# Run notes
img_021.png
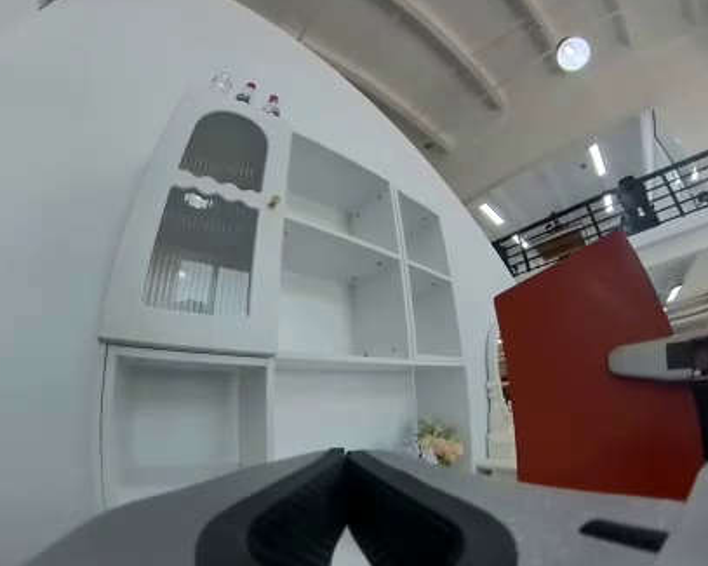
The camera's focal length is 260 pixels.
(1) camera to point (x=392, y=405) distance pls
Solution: It's 90.6 cm away.
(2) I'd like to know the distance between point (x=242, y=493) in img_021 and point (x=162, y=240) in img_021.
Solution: About 48.2 cm, straight-line.
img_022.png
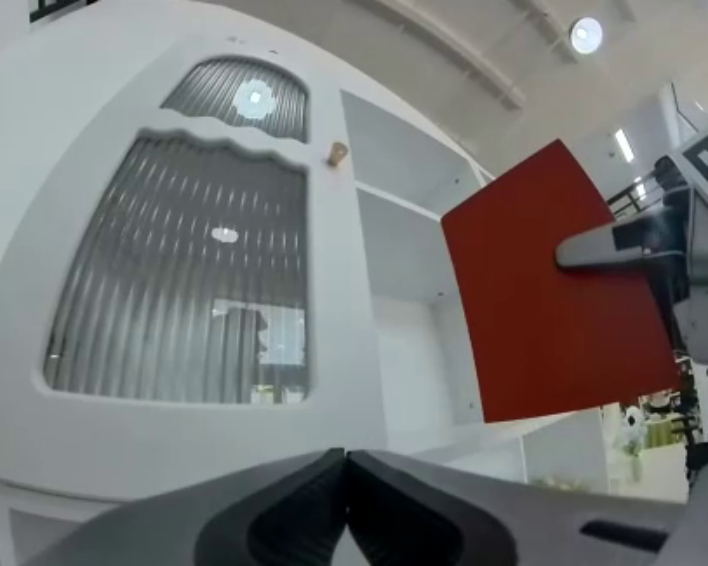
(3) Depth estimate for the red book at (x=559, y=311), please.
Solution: It's roughly 19.4 cm from the lens.
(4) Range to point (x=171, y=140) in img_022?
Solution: The depth is 22.3 cm.
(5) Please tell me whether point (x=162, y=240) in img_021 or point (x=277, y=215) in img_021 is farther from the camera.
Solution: Point (x=277, y=215) in img_021 sits farther back.
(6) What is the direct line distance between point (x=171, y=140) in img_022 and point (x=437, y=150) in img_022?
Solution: My estimate is 59.7 cm.
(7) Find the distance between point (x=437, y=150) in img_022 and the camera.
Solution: It's 63.3 cm away.
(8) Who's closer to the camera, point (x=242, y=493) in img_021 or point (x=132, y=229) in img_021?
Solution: Closer: point (x=242, y=493) in img_021
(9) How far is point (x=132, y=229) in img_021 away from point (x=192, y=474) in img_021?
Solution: Looks like 54.6 cm.
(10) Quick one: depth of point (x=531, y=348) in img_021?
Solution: The depth is 23.5 cm.
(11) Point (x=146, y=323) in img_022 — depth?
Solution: About 14.7 cm from the camera.
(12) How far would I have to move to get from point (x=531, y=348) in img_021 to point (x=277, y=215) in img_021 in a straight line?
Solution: Straight line: 52.7 cm.
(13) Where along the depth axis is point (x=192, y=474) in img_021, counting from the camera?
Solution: Approximately 44.8 cm.
